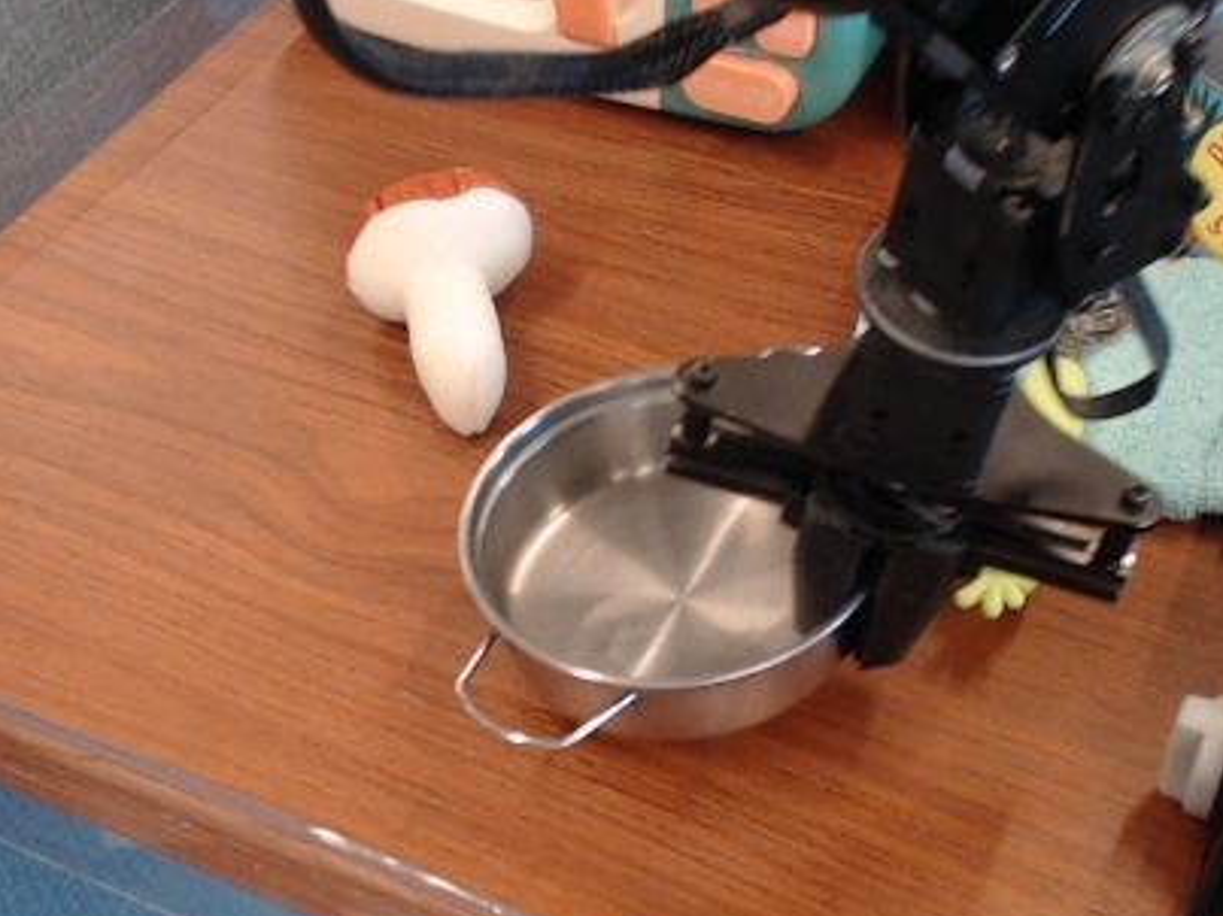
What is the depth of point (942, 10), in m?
0.258
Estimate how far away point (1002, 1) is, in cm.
26.2
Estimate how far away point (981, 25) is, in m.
0.263
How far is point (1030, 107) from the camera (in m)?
0.282
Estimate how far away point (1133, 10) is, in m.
0.277
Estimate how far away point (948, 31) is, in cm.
26.7
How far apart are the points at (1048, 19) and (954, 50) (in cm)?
1.7
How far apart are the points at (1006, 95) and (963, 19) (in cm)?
1.5
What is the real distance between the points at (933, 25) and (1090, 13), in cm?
2.6
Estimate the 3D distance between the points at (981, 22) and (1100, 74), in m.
0.030
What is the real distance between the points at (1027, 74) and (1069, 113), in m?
0.020
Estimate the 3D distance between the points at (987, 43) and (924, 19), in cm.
1.0
